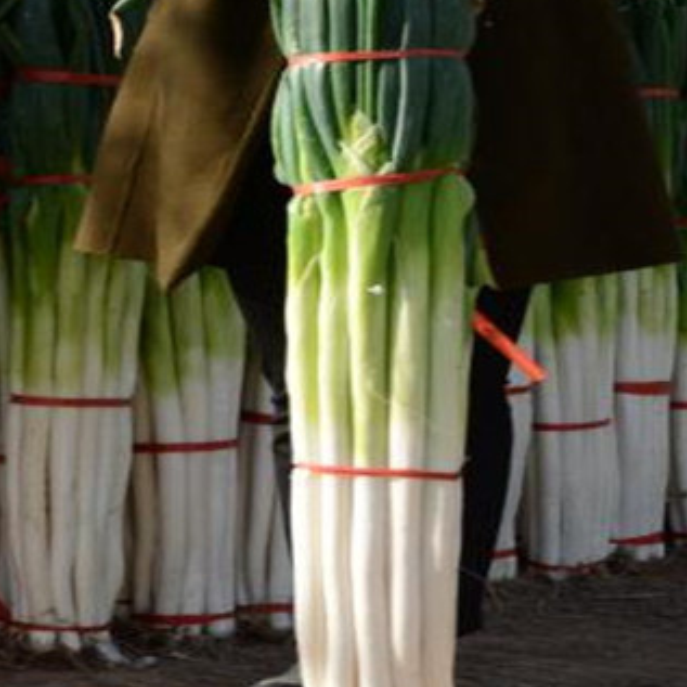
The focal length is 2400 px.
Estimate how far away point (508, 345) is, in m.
3.23
